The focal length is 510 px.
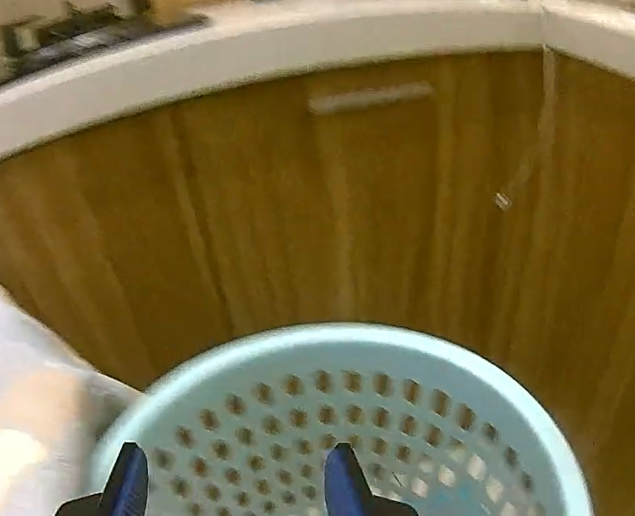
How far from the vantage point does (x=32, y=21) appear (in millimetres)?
590

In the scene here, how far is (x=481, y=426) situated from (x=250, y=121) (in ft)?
1.127

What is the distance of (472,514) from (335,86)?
0.401 meters

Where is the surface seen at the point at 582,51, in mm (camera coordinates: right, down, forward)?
(303, -240, 486)

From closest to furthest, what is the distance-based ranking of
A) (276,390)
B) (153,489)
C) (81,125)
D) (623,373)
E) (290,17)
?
(153,489) < (276,390) < (81,125) < (290,17) < (623,373)

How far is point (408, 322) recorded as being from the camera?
2.308 feet

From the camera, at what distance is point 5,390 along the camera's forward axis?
23.0 centimetres

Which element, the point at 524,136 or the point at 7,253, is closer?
the point at 7,253

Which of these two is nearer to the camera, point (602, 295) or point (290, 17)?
point (290, 17)

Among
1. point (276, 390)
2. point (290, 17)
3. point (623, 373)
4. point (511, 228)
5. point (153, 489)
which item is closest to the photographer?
point (153, 489)

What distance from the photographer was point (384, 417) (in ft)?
1.128

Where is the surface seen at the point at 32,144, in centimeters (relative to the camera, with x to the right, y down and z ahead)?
(-24.7, -11.1, 39.6)

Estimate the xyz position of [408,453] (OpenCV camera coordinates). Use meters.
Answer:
(0.069, 0.139, 0.348)

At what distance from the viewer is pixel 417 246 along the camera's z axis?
64.0 centimetres

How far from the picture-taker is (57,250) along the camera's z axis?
46.1cm

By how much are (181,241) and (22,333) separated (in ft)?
0.835

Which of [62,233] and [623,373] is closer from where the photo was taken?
[62,233]

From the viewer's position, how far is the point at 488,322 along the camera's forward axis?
2.545ft

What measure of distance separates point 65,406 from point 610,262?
596mm

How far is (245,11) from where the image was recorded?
1.789ft

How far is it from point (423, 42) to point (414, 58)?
0.83 inches

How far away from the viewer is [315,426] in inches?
13.83

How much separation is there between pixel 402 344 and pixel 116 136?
313 millimetres
